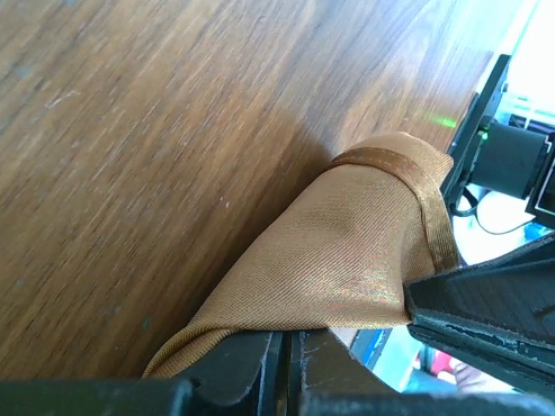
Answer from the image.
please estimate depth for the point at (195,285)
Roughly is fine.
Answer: about 12 centimeters
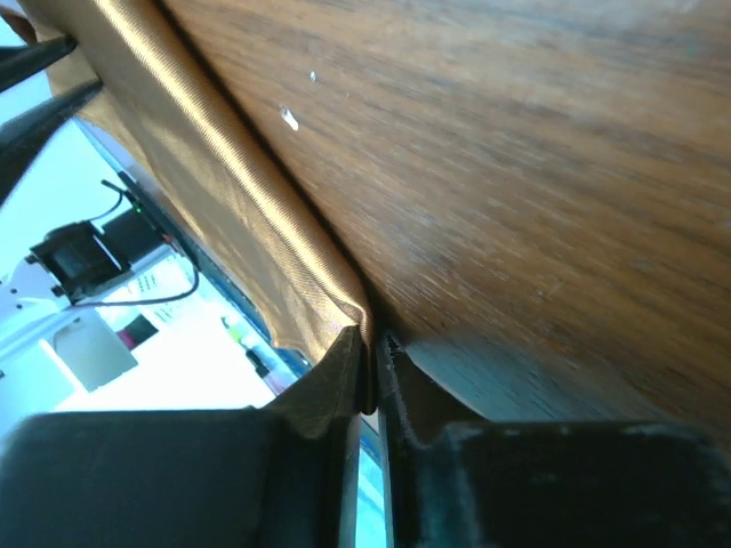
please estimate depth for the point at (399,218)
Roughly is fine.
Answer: about 9 centimeters
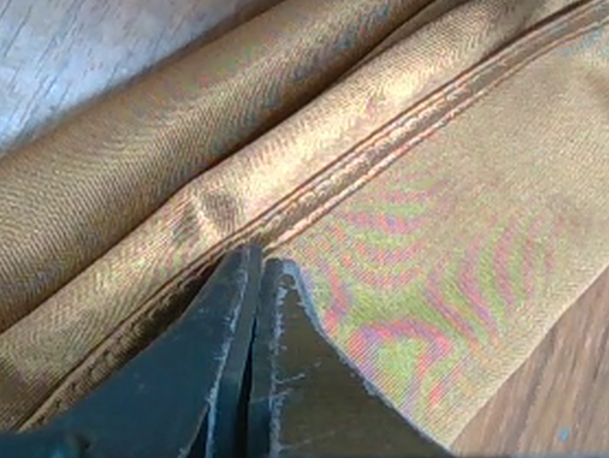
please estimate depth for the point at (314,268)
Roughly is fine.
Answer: about 16 centimeters
